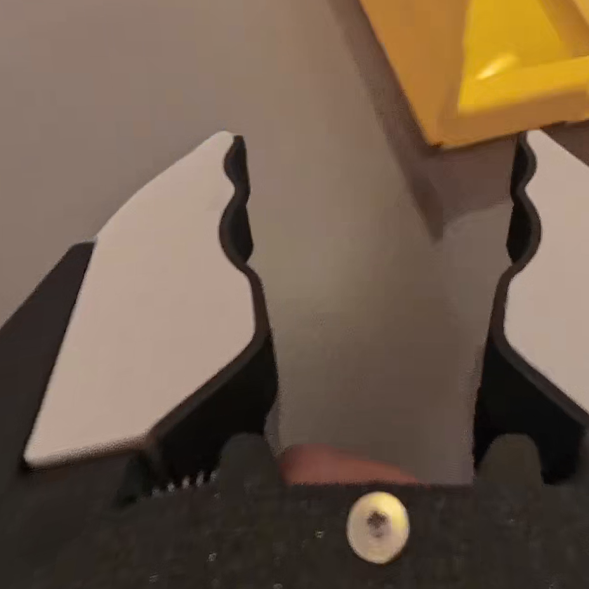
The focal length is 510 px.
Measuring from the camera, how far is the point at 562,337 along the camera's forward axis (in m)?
0.070

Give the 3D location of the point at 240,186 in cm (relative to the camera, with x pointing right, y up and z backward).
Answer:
(-1.2, 2.6, -11.9)

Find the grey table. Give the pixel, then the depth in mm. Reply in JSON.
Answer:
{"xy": [40, 57], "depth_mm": 249}

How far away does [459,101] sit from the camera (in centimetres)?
17.4

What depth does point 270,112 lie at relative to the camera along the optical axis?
23.6 cm

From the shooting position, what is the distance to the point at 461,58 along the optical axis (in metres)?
0.156

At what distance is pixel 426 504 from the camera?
0.056 meters

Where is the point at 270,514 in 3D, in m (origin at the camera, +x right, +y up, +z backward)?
(-0.001, -0.020, -0.058)

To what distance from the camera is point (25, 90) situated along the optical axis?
24.3cm

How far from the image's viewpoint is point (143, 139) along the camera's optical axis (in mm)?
233

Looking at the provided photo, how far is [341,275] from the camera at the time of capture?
0.209 metres

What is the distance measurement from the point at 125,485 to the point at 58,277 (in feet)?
0.127
